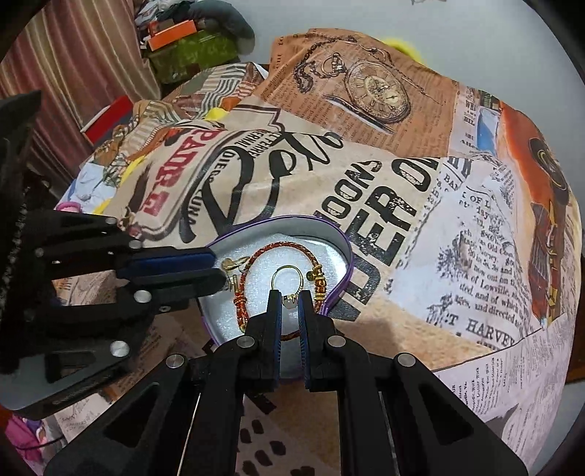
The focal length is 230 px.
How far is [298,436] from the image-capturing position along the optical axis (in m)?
0.087

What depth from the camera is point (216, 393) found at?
0.053 m

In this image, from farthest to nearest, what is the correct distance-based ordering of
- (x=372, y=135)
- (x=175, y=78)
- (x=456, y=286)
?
(x=175, y=78)
(x=372, y=135)
(x=456, y=286)

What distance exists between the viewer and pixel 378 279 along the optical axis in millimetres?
148

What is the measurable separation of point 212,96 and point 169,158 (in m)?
0.645

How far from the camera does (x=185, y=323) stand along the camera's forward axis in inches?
5.99

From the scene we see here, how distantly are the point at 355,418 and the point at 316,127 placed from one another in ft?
1.157

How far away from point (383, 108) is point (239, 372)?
407 millimetres

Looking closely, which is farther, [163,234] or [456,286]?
[163,234]

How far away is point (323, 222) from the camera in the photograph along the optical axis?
0.462 feet

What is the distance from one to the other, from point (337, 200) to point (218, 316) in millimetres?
123

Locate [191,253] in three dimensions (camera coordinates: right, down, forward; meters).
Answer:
(-0.051, 0.006, 0.117)

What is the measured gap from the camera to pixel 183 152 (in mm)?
208

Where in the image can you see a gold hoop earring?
(287, 280)

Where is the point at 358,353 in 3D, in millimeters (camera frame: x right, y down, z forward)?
(26, 39, 70)

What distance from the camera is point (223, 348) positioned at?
0.243ft

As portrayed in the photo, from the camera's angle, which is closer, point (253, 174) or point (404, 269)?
point (404, 269)

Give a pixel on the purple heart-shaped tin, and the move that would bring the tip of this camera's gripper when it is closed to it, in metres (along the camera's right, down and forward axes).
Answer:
(344, 253), offset (0.035, -0.030, 0.007)

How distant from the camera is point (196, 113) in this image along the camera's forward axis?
68.1 cm
